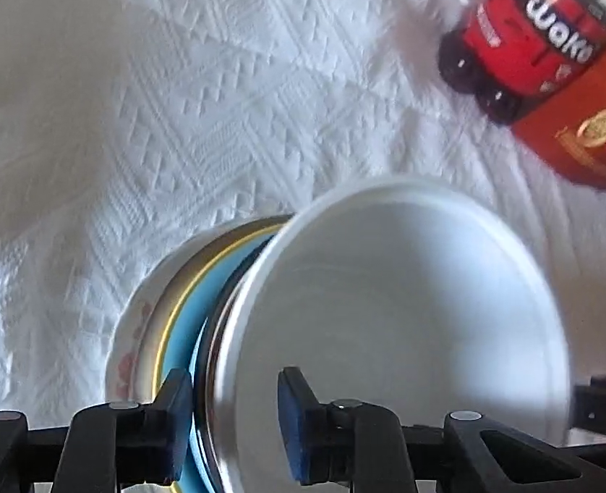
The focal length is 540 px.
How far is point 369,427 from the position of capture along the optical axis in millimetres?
92

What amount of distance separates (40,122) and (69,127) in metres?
0.018

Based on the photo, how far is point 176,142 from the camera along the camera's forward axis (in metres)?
0.312

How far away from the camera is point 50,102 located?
267 mm

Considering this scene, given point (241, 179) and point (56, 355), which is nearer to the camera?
point (56, 355)

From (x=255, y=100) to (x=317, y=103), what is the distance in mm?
47

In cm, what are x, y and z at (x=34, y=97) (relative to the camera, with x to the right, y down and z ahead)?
(-14.4, -8.2, 26.0)

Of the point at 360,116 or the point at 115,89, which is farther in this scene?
the point at 360,116

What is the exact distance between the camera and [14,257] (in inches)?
9.21

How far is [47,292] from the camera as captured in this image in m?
0.239

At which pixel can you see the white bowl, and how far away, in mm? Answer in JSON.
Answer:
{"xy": [406, 308], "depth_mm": 191}

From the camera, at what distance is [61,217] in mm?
258

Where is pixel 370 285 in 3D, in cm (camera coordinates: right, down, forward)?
(2.3, 1.3, 18.5)

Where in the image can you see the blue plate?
[180,352]

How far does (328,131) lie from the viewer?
365mm

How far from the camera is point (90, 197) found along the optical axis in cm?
27.2

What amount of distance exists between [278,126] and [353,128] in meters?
0.061

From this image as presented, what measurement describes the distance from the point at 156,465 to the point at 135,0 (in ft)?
0.990

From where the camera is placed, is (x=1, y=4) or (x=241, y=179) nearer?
(x=1, y=4)
